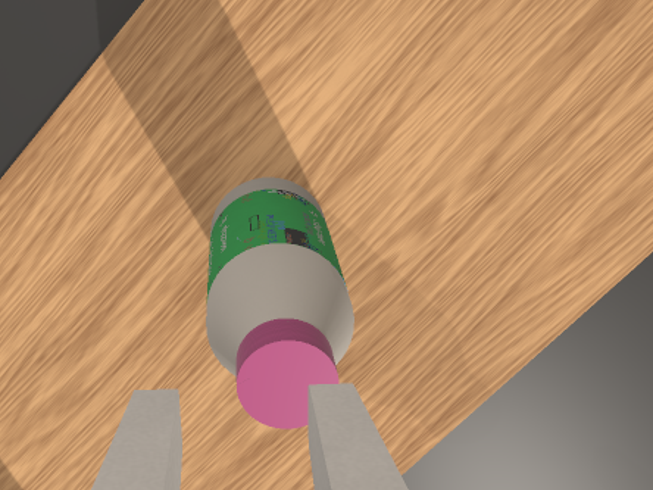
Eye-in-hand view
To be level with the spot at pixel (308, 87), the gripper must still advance 215 mm.
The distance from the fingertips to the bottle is 128 mm.
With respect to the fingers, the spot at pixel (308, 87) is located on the right.
